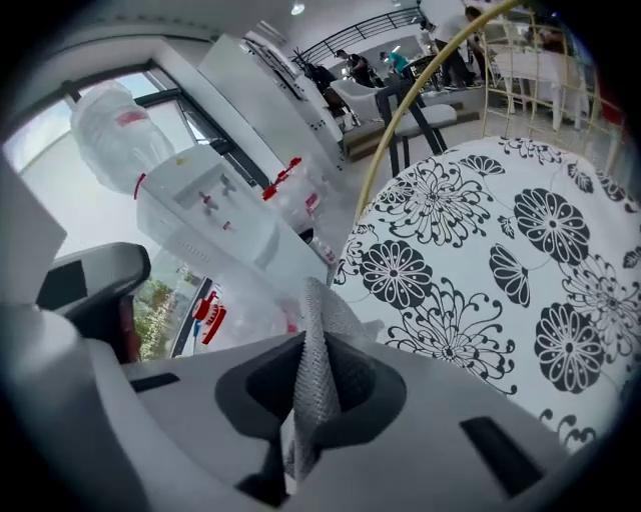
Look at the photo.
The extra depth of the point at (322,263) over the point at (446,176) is 26 inches.
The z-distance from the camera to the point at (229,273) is 19 inches.
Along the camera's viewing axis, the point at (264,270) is 20 inches out.
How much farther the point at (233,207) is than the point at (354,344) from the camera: 16 inches.
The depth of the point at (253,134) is 43 inches.
